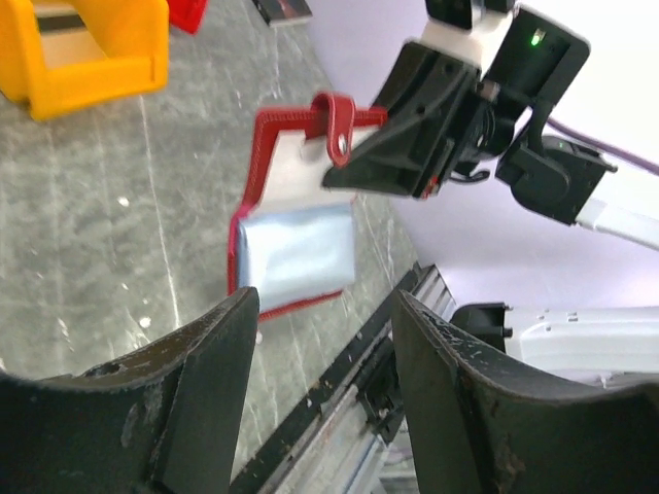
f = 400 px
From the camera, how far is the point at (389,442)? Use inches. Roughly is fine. Its depth is about 18 inches.
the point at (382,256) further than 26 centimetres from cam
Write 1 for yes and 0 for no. 1
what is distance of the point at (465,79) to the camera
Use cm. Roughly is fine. The point at (465,79) sits about 27 centimetres away.
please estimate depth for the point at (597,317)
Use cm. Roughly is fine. Close to 40 centimetres.
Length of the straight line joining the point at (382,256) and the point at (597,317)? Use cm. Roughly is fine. About 29 centimetres, straight-line.
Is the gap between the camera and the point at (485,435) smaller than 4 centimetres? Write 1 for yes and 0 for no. 0
